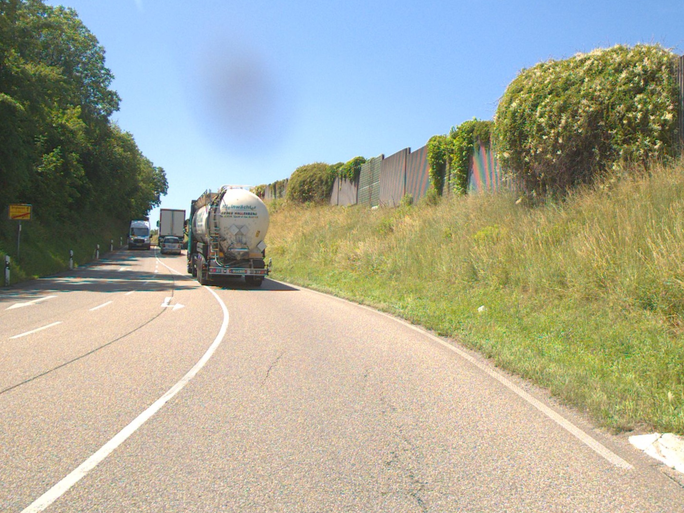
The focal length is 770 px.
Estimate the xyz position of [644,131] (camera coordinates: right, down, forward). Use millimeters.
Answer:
(7849, -3077, 19622)

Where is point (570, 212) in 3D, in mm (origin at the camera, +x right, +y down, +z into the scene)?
(5977, -1091, 19914)

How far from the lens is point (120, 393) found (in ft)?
26.8

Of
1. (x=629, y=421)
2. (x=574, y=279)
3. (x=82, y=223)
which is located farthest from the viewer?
(x=82, y=223)

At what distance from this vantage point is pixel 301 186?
65751mm

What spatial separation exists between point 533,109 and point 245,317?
1086 centimetres

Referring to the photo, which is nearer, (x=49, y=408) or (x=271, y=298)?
(x=49, y=408)

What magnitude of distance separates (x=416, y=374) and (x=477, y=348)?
110 inches

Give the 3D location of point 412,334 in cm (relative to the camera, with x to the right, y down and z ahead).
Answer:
(130, 137, 1412)

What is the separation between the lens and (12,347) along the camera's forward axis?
39.0 ft

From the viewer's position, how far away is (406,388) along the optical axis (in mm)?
8523

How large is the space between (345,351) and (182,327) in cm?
475

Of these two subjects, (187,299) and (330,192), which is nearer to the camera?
(187,299)

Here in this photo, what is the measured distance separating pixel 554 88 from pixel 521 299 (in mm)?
7749

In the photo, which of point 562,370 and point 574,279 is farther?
point 574,279

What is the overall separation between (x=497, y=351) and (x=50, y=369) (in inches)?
237

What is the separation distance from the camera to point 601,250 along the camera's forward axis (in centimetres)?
1462

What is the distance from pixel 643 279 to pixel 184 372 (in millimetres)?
7516

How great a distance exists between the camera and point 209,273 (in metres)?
31.4

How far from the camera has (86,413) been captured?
716 centimetres

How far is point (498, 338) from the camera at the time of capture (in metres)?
12.3

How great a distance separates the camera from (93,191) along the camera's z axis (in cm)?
7004

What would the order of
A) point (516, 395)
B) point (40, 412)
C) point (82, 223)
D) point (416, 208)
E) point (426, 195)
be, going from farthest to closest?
point (82, 223) → point (426, 195) → point (416, 208) → point (516, 395) → point (40, 412)
